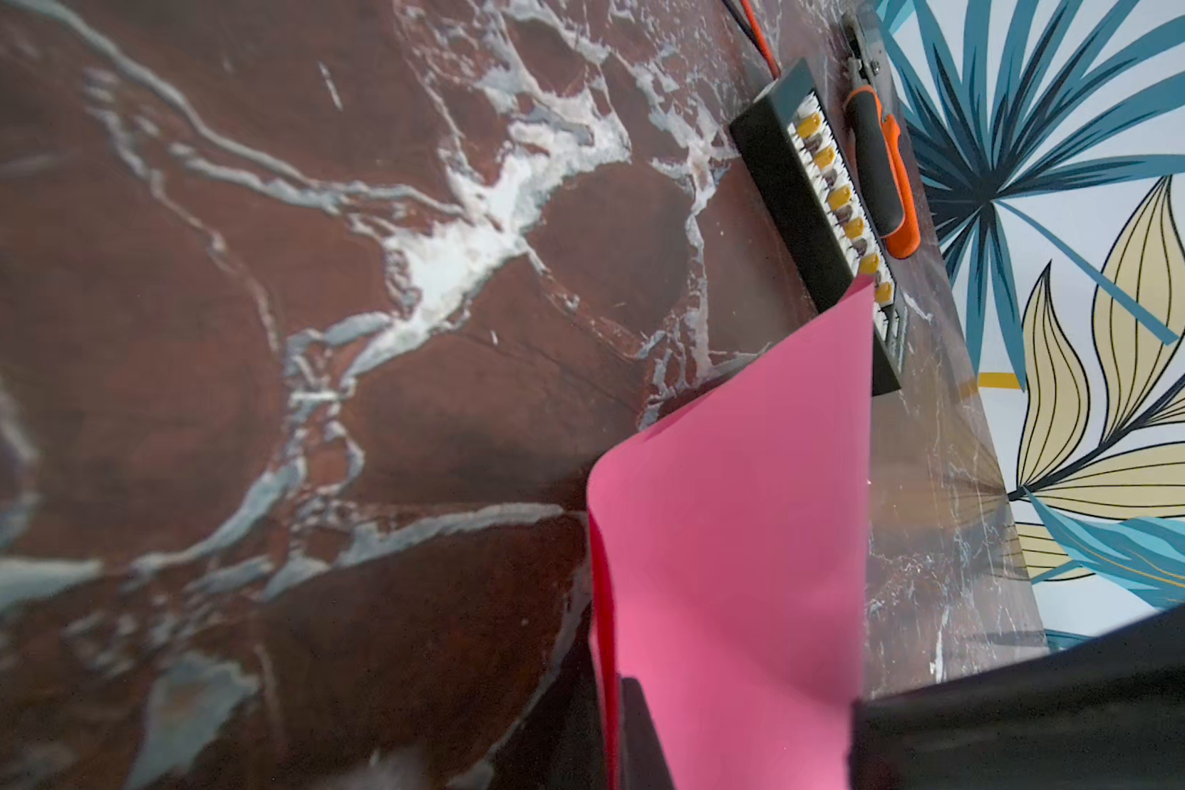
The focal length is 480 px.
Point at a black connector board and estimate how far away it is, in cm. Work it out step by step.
Pixel: (784, 132)
Endpoints: (764, 89), (896, 389)
Apparent span = √((896 − 764)² + (389 − 89)²) = 328 px
Physical span ≈ 14.3 cm
Distance from the camera = focal length × physical span / apparent span = 480 × 14.3 / 328 = 20.9 cm
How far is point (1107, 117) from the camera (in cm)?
43.6
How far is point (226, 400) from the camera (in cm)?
6.8
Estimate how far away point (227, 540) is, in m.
0.066
